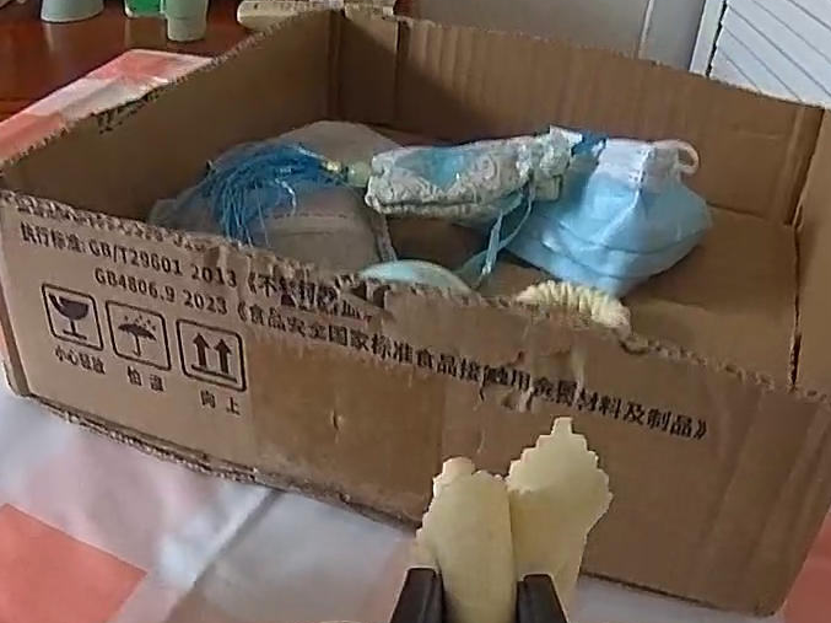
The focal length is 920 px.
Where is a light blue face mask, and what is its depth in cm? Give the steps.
Pixel: (622, 218)
Edge pixels: (570, 171), (668, 267)
Apparent size = √((668 - 570)² + (267 - 171)²) = 137 px
True size ≈ 5.1 cm
Depth = focal length × true size / apparent size = 920 × 5.1 / 137 = 34.2 cm
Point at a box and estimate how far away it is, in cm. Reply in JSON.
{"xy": [227, 356], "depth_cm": 23.7}
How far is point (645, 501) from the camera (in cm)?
22.2
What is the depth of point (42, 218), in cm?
22.7
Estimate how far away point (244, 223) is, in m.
0.294
